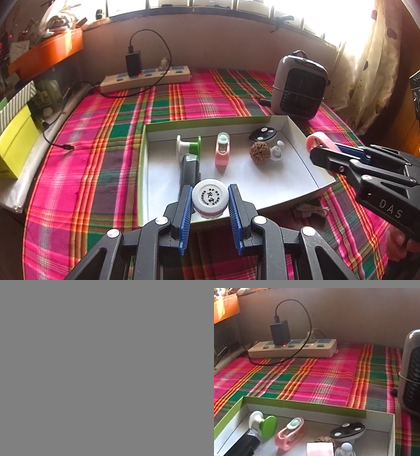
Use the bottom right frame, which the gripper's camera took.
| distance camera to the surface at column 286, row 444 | 23 cm |
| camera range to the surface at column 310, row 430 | 25 cm |
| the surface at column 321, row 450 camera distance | 11 cm |
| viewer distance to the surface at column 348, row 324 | 53 cm |
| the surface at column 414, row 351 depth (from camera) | 22 cm |
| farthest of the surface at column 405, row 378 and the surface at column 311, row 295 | the surface at column 311, row 295 |
